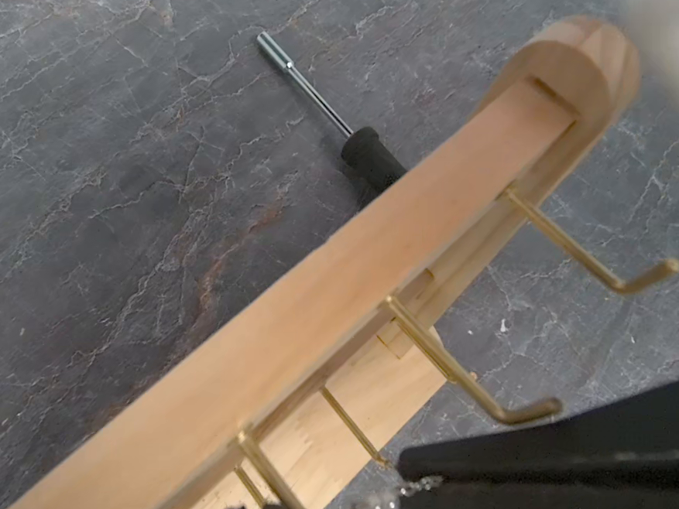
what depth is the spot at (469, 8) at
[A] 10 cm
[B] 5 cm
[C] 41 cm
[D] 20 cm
[C] 41 cm
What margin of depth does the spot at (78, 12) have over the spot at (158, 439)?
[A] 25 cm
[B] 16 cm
[A] 25 cm
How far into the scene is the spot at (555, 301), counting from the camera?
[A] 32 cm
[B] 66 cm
[A] 32 cm
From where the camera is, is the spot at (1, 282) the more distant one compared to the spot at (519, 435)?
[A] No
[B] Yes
[B] Yes
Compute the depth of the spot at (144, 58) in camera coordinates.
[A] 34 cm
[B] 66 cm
[A] 34 cm
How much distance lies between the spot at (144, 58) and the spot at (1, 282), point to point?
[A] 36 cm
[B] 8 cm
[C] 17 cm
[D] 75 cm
[C] 17 cm
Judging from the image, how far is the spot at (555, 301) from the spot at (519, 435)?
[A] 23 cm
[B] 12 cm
[A] 23 cm
